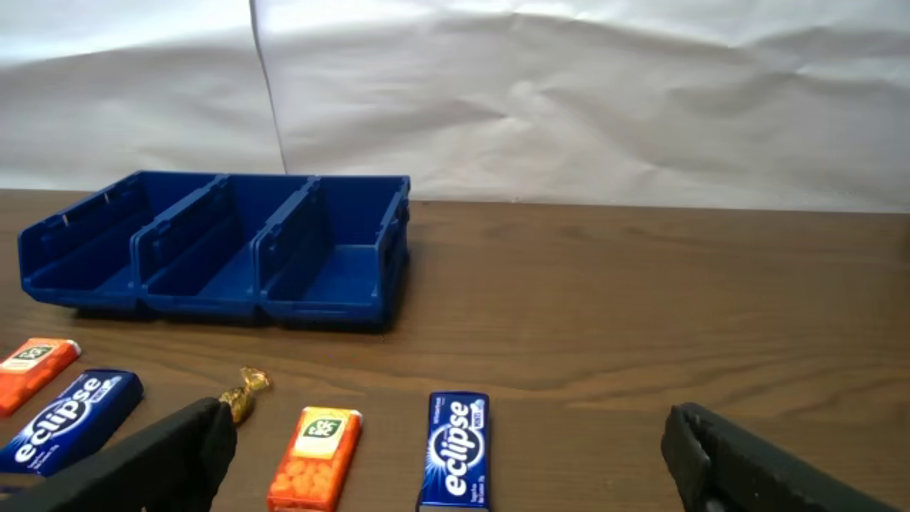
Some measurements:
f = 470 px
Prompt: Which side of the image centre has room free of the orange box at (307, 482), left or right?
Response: right

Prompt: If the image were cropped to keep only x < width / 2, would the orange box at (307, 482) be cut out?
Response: no

